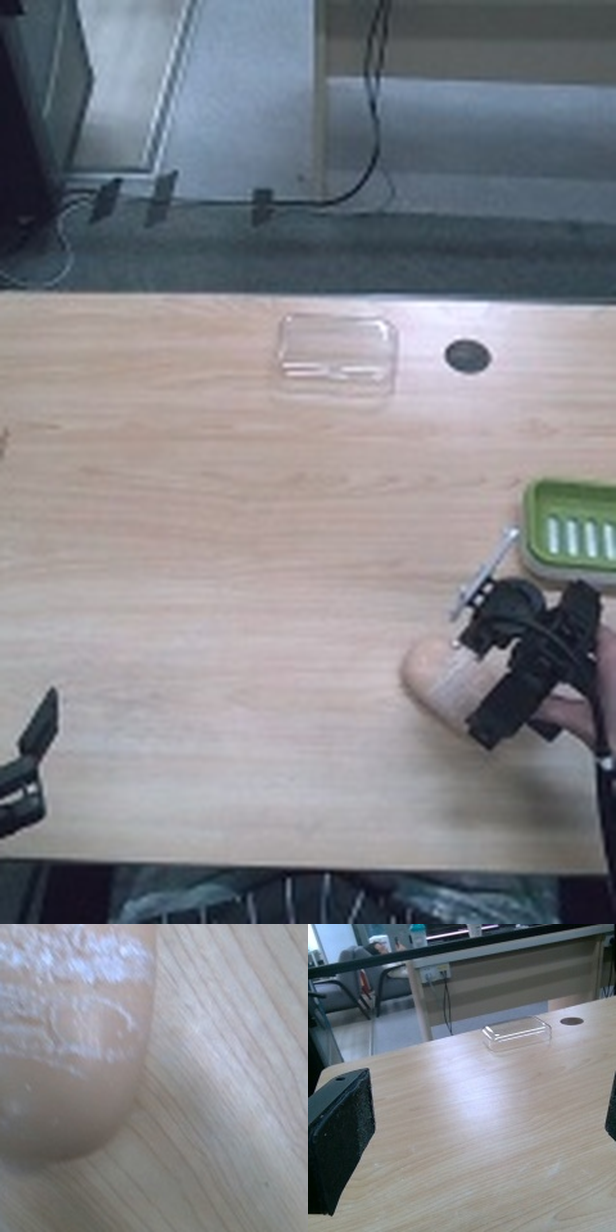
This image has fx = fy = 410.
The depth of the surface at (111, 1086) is 11 centimetres.
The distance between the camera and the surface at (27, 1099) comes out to 10 centimetres.
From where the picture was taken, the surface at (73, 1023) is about 10 centimetres away.
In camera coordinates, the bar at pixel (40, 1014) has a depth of 10 centimetres.
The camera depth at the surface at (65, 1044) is 10 centimetres.
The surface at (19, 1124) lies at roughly 10 centimetres from the camera.
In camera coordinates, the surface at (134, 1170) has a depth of 13 centimetres.
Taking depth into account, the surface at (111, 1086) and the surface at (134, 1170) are 4 centimetres apart.
